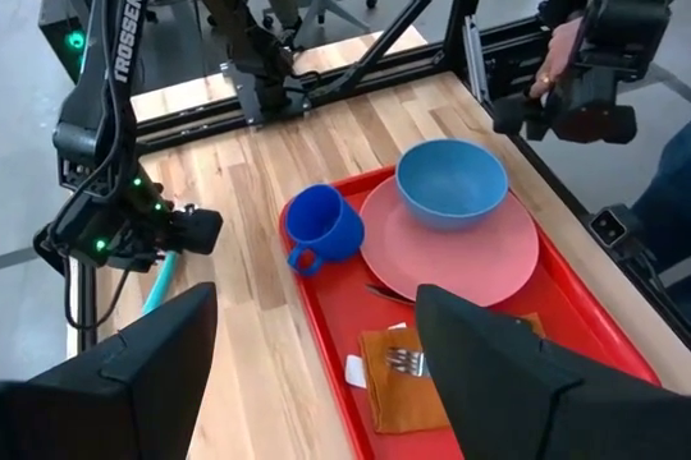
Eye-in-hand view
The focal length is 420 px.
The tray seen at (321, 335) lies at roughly 0.539 m from the camera.
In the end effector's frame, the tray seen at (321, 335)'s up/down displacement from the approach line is 0.253 m down.
